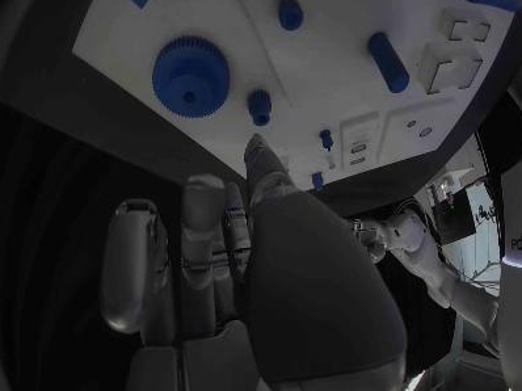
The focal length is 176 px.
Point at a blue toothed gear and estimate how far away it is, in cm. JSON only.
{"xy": [190, 75], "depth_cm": 9.7}
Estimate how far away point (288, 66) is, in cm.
11.3
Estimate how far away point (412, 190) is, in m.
0.52
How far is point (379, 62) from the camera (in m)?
0.09
